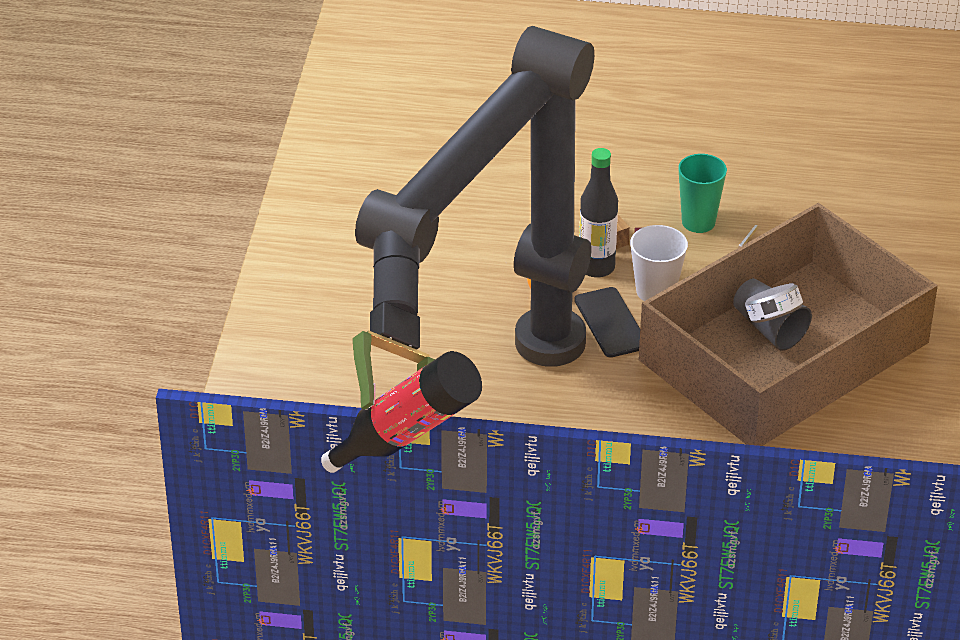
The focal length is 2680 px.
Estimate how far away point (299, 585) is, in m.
4.07
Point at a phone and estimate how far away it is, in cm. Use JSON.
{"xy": [609, 321], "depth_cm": 423.4}
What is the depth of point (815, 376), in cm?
403.2
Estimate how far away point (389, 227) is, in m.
3.81
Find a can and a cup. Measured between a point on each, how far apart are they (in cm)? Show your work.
Can: at (774, 303), depth ≈ 407.1 cm
Cup: at (700, 190), depth ≈ 433.5 cm
Difference across the image ≈ 20.6 cm
Depth difference = 433.5 - 407.1 = 26.4 cm
Total distance = sqrt(difference across the image^2 + depth difference^2) = sqrt(20.6^2 + 26.4^2) = 33.5 cm
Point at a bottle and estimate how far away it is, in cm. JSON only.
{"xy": [600, 215], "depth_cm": 423.8}
